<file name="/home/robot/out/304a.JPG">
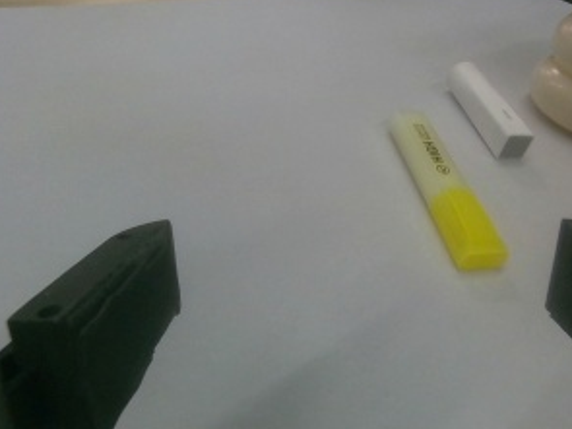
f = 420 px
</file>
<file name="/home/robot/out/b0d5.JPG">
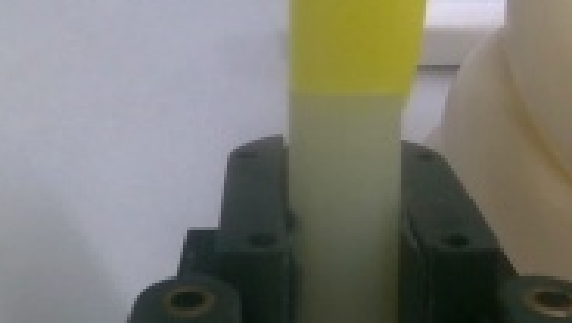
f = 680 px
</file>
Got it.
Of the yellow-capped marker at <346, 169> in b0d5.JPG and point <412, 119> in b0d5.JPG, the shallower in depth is the yellow-capped marker at <346, 169> in b0d5.JPG.
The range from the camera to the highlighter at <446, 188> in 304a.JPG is 8.0 inches.
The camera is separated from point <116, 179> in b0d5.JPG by 7.0 inches.
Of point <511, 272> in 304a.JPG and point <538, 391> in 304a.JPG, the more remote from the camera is point <511, 272> in 304a.JPG.
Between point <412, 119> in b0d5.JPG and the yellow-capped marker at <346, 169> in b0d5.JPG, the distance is 5.7 inches.
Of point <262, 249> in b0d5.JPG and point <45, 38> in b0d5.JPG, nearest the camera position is point <262, 249> in b0d5.JPG.
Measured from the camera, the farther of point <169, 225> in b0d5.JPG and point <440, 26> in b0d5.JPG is point <440, 26> in b0d5.JPG.
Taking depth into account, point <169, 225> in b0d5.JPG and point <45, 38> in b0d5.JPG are 3.0 inches apart.
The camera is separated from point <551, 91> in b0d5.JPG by 4.3 inches.
